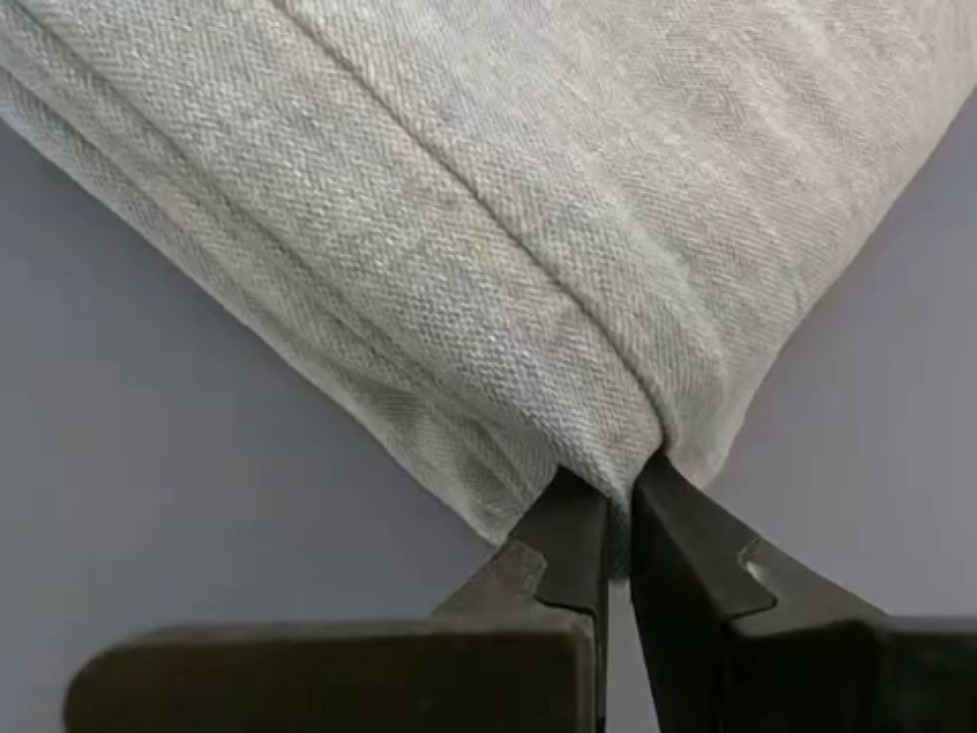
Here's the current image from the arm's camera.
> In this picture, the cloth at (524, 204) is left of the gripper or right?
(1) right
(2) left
(2)
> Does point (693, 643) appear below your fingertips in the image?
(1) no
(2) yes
(2)
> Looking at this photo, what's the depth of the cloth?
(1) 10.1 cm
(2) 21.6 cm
(1)
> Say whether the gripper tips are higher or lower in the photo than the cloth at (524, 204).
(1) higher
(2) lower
(2)
